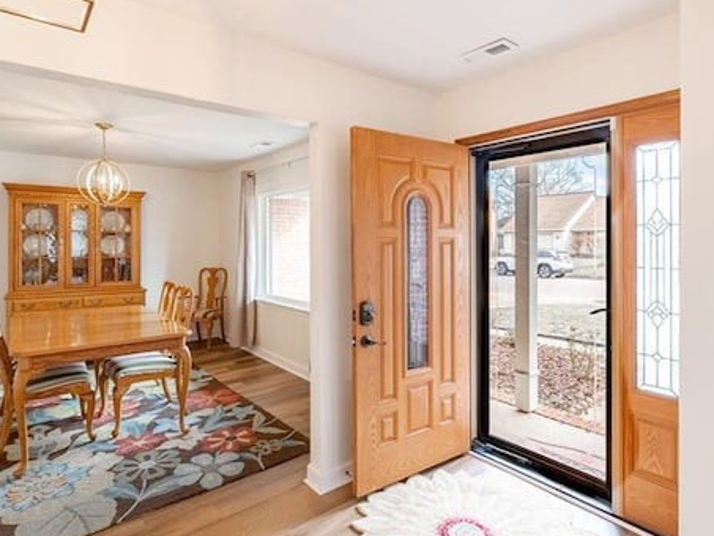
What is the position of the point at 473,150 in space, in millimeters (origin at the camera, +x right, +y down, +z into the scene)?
(816, -825, 2893)

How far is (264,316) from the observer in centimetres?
538

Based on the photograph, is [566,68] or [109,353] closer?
[566,68]

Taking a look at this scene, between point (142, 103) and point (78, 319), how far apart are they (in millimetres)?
1995

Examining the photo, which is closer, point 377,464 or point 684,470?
point 684,470

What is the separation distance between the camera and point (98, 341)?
113 inches

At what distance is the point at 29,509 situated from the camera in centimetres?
233

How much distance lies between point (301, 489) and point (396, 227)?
1.65m

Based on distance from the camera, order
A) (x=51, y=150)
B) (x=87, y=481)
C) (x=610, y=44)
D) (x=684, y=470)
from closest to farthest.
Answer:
(x=684, y=470)
(x=610, y=44)
(x=87, y=481)
(x=51, y=150)

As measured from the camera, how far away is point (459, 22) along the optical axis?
1.98 metres

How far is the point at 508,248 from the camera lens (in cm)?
337

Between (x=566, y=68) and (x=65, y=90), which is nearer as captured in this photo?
(x=566, y=68)

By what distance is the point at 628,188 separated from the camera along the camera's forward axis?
2.14 metres

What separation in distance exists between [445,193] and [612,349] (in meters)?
1.29

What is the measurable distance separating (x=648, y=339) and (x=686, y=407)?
108cm

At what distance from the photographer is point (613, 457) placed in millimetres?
2257

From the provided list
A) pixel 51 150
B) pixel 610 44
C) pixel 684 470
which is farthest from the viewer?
pixel 51 150

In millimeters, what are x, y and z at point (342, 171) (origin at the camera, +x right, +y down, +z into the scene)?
(-85, -593, 2520)

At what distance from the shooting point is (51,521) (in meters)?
2.24

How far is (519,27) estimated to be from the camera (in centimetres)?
203

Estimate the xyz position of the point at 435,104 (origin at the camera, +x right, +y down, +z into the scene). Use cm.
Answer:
(57, -119, 300)

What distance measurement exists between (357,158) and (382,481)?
185cm

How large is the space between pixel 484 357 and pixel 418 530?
1.27 m
